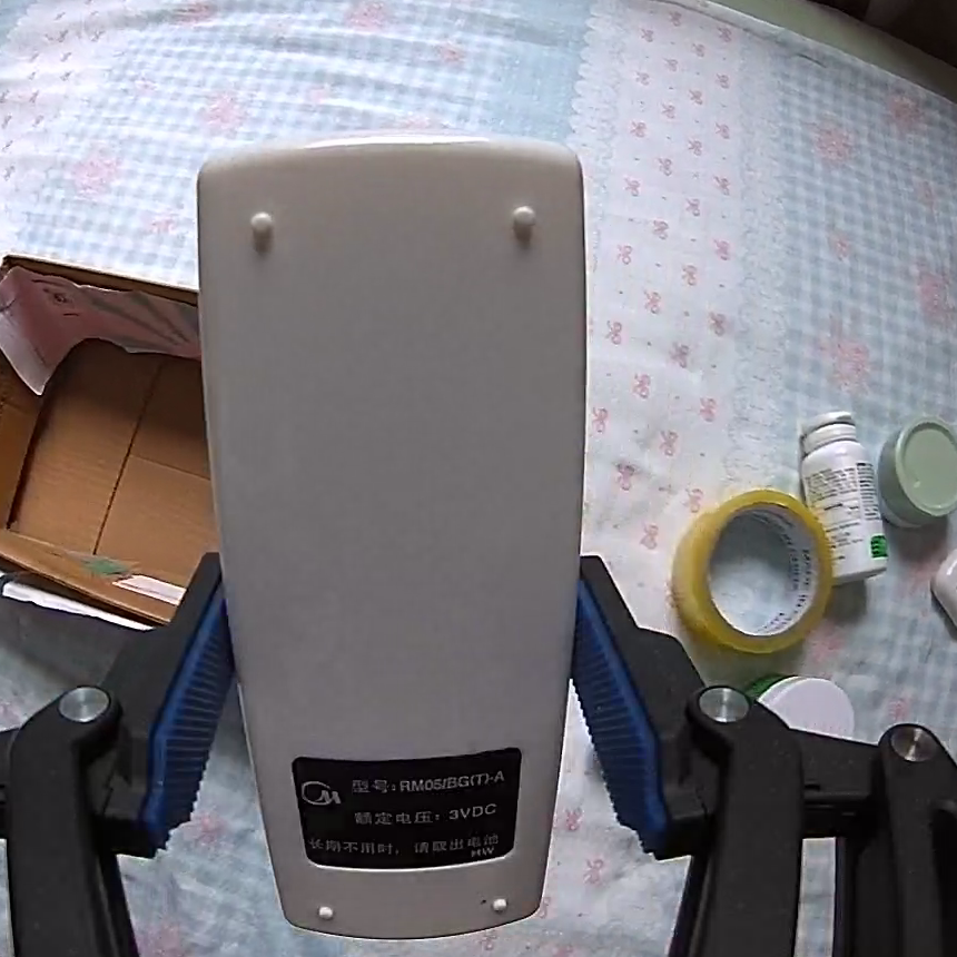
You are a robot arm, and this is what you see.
Input: If the white remote were perfectly sharp in this shot, would any blur on the tape roll come from it being behind the focus or in front of the focus? Return JSON.
Output: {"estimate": "behind the focus"}
Input: Suppose a depth sensor's output is colored so far things are bright and near things are dark. Which of the white remote or the pill bottle at [844, 506] shows up darker? Return JSON.
Output: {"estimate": "the white remote"}
Input: Turned a quarter turn clockwise, would the white remote sit above the white-lidded jar in the picture? Return JSON.
Output: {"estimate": "yes"}
Input: Could the gripper sweep through the whole right half of the photo and hit the white-lidded jar? Return JSON.
Output: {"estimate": "yes"}
Input: For the slowest grab of the tape roll, should the gripper parked at the left or right edge of the picture be used? Return JSON.
Output: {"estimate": "left"}
Input: Would the tape roll survive a crop that discards the right half of the image? Return JSON.
Output: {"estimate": "no"}
